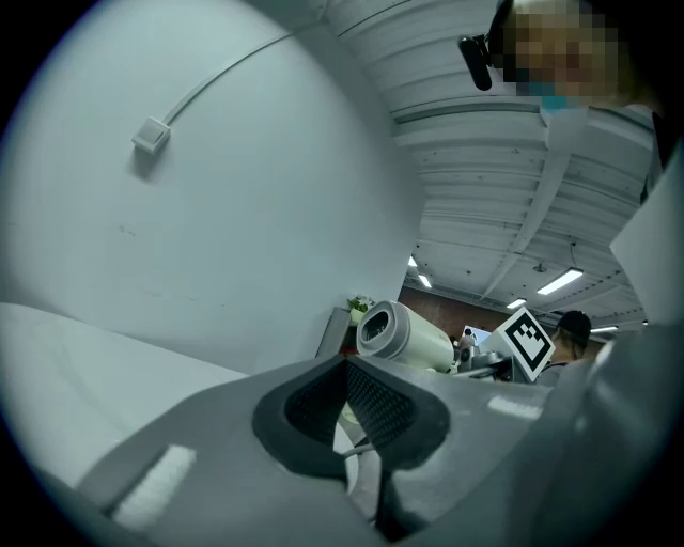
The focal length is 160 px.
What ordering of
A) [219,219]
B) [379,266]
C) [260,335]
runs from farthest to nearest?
1. [379,266]
2. [260,335]
3. [219,219]

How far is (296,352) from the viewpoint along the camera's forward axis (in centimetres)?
75.1

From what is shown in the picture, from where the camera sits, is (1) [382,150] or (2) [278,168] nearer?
(2) [278,168]

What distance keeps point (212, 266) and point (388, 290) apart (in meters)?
1.230

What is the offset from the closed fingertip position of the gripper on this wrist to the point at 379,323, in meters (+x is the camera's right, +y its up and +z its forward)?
(0.035, -0.005, 0.074)

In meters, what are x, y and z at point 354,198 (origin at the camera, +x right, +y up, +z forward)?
(0.057, 0.416, 0.838)

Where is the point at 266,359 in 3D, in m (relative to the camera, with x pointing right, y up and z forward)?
(-0.343, -0.383, 0.630)

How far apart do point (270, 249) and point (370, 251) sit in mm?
651

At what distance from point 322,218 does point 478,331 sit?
5.407 metres

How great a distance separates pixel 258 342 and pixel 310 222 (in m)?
0.554

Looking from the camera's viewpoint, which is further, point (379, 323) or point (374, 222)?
point (374, 222)

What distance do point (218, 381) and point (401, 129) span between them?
172.1cm

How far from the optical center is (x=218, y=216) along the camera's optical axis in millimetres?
417

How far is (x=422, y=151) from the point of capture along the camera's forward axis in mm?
1139

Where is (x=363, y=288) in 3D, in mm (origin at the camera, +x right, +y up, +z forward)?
(134, -103, 1073)

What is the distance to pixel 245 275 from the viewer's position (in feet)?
1.709

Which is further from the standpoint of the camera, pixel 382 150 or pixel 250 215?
pixel 382 150

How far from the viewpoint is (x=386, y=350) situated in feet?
0.470

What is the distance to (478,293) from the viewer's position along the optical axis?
12.725ft

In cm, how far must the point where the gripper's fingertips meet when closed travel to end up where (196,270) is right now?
55.0

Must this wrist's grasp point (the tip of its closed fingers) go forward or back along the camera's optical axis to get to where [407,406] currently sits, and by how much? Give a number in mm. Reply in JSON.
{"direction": "back", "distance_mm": 56}

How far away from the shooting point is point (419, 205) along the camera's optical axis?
1.531m

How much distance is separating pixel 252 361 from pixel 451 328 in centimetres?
521.4

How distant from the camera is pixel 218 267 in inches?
17.67

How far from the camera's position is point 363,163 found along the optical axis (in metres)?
0.830

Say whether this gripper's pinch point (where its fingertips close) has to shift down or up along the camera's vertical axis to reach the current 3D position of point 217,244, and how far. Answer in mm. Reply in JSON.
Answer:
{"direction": "up", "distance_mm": 148}

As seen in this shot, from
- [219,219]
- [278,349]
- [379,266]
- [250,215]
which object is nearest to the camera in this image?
[219,219]
